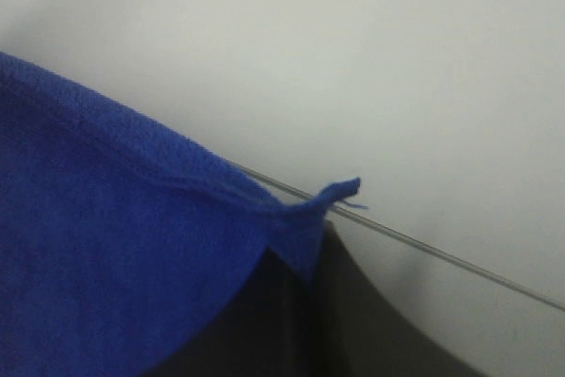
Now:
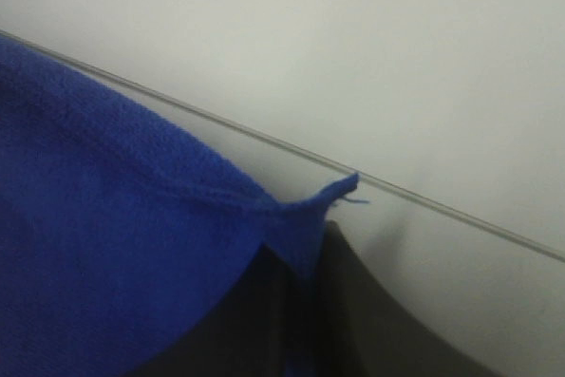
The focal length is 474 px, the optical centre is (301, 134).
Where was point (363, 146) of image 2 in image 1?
[371, 192]
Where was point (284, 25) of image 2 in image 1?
[304, 82]
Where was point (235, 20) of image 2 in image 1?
[262, 77]
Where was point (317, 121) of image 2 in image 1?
[332, 168]
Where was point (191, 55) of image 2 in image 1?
[224, 108]
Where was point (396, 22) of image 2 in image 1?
[400, 82]
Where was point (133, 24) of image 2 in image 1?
[174, 79]
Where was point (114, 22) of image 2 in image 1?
[157, 77]
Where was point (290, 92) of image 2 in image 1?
[309, 143]
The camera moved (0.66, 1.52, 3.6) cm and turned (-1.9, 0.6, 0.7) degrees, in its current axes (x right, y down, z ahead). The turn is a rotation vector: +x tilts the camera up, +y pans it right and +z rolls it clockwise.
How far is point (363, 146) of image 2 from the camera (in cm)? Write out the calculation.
In image 1: (371, 192)
Lens distortion: small
Without the rotation = (371, 192) rotated by (1.9, -0.6, -0.7) degrees = (366, 175)
Shift in y = 175 − 146 = 29 px
Pixels from centre = 175 − 134 = 41 px
Depth = (focal length × move down − pixels from centre × move ahead) / shift = (474 × 1.52 − 41 × 3.6) / 29 = (720.48 − 147.6) / 29 = 572.88 / 29 = 19.8 cm
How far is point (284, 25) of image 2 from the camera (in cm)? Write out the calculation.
In image 1: (304, 82)
Lens distortion: small
Without the rotation = (304, 82) rotated by (1.9, -0.6, -0.7) degrees = (298, 66)
Shift in y = 66 − 25 = 41 px
Pixels from centre = 66 − 134 = -68 px
Depth = (focal length × move down − pixels from centre × move ahead) / shift = (474 × 1.52 − (-68) × 3.6) / 41 = (720.48 − (-244.8)) / 41 = 965.28 / 41 = 23.5 cm
